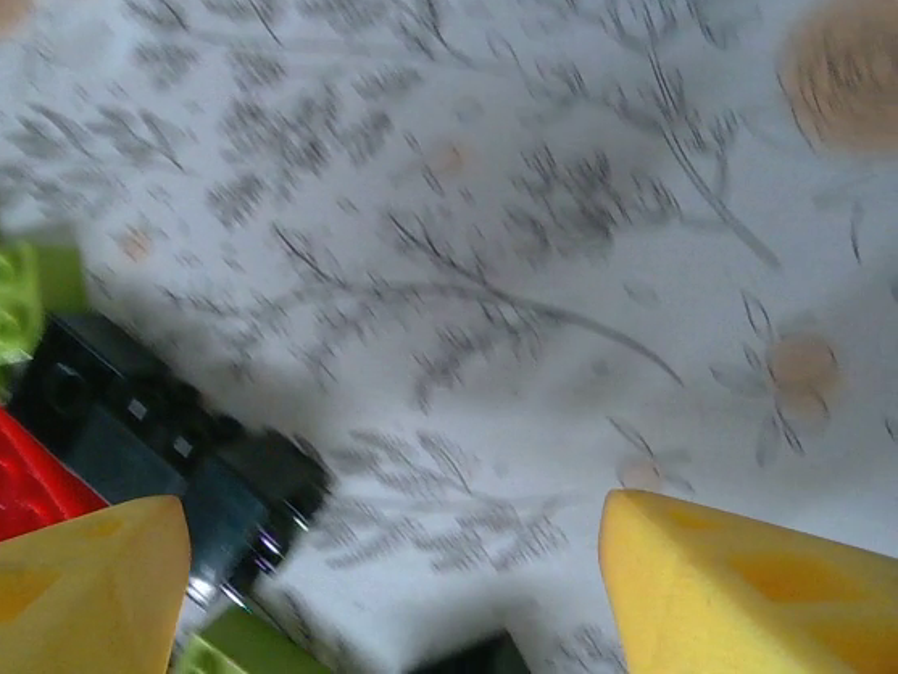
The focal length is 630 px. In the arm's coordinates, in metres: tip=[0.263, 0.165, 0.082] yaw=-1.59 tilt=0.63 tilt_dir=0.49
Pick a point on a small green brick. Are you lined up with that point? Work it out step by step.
Small green brick: at (237, 642)
Where the gripper would land if lowered vertically: (480, 455)
Gap right in the image ≈ -0.061 m
Gap up in the image ≈ -0.048 m
Image right, in the arm's axes = (cos(yaw), sin(yaw)) = (cos(-1.59), sin(-1.59)) = (-0.019, -1.000)
Image up, in the arm's axes = (-sin(yaw), cos(yaw)) = (1.000, -0.019)
Move = gap right × image right + gap up × image up = -0.061 × (-0.019, -1.000) + (-0.048) × (1.000, -0.019) = (-0.047, 0.062) m
Goal = tip + move = (0.263, 0.165) + (-0.047, 0.062) = (0.216, 0.227) m
Distance to move = √((-0.047)² + 0.062²) = 0.078 m
Lined up (within 0.02 m)? 0.078 ≥ 0.02, so no
